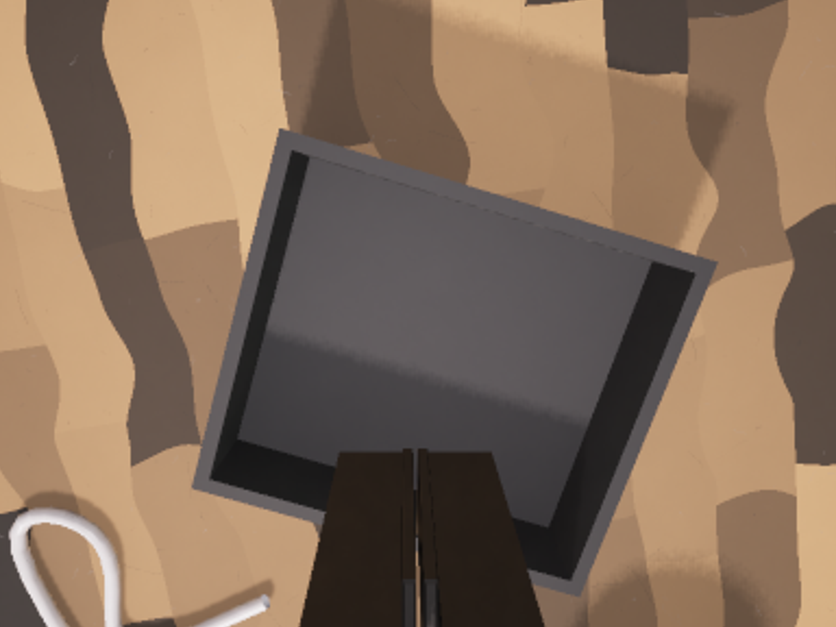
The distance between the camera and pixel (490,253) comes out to 24.3 cm.
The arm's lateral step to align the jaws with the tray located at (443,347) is 1.4 cm to the right.
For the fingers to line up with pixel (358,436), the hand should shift 2.2 cm to the left.
